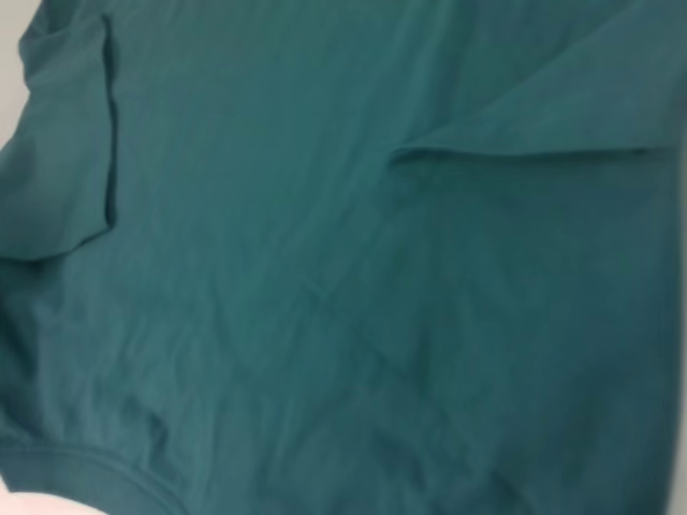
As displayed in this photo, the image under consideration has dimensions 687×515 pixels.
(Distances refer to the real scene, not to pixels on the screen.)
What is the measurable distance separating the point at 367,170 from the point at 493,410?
125 mm

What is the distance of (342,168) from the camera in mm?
311

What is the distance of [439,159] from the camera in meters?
0.277

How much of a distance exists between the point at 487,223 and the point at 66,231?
0.300 m

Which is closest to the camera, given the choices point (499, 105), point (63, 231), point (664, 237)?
point (664, 237)

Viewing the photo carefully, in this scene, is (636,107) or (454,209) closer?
(636,107)

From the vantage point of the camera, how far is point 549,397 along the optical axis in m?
0.224

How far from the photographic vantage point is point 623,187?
22.7 cm

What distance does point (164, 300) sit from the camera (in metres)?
0.360

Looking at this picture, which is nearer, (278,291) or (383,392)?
(383,392)

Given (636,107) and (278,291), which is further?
(278,291)

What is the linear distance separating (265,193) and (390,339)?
116 mm

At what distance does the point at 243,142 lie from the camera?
362 millimetres

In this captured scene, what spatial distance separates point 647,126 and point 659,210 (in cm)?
3.0

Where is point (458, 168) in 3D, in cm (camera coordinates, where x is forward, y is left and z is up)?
(27.0, -4.5, 3.8)

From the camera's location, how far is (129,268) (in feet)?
1.269

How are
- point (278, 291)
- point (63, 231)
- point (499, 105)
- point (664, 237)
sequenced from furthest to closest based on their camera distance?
point (63, 231)
point (278, 291)
point (499, 105)
point (664, 237)

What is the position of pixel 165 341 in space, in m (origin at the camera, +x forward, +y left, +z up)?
(0.349, 0.098, -0.043)

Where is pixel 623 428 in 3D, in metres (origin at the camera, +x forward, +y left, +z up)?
(0.209, -0.087, -0.054)

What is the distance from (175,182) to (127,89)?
107 mm

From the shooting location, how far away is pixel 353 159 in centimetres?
30.9

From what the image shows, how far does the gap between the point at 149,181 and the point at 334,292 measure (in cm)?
17.2

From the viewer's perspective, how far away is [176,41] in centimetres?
43.1
